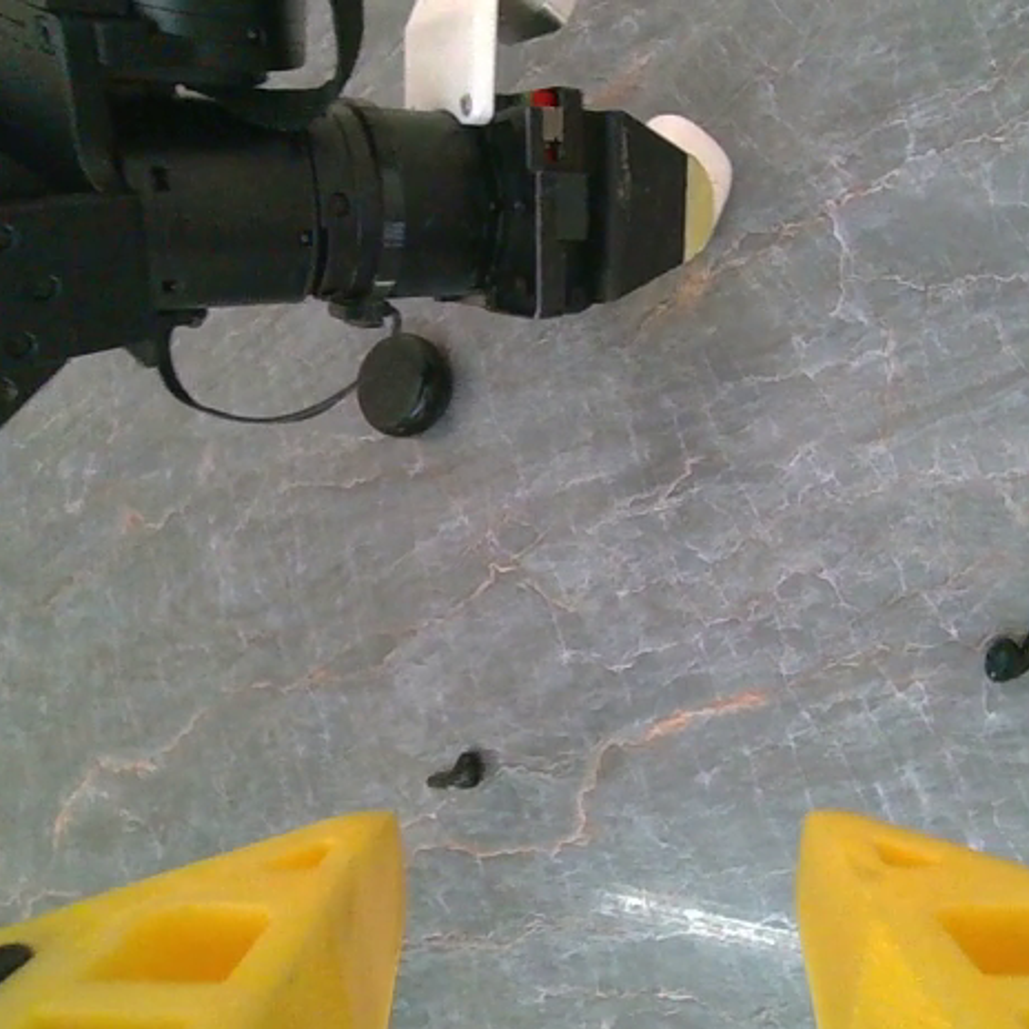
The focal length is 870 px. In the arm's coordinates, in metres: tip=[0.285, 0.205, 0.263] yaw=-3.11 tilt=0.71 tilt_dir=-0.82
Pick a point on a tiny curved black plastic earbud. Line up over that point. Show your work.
Tiny curved black plastic earbud: at (1010, 659)
Spot straight below the gripper: (944, 658)
Error right in the image ≈ 0.022 m
Error up in the image ≈ 0.001 m
Image right, in the arm's axes = (cos(yaw), sin(yaw)) = (cos(-3.11), sin(-3.11)) = (-1.000, -0.032)
Image up, in the arm's axes = (-sin(yaw), cos(yaw)) = (0.032, -1.000)
Move = error right × image right + error up × image up = 0.022 × (-1.000, -0.032) + 0.001 × (0.032, -1.000) = (-0.022, -0.002) m
Goal = tip + move = (0.285, 0.205) + (-0.022, -0.002) = (0.263, 0.203) m
Length of the move = √((-0.022)² + (-0.002)²) = 0.022 m
Lined up already (within 0.02 m)? 0.022 ≥ 0.02, so no
